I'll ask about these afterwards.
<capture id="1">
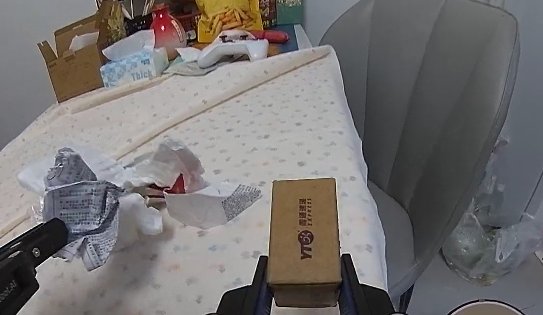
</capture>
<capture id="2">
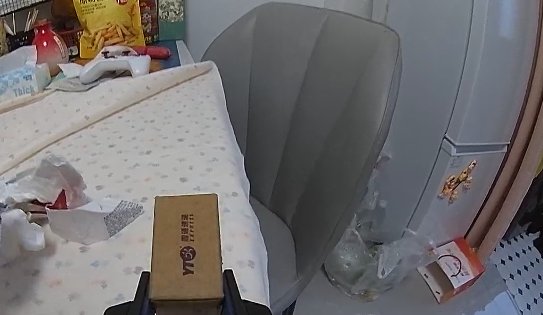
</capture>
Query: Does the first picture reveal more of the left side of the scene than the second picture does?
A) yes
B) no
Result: A
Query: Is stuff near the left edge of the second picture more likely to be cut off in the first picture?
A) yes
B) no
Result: B
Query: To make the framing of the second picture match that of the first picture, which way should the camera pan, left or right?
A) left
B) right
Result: A
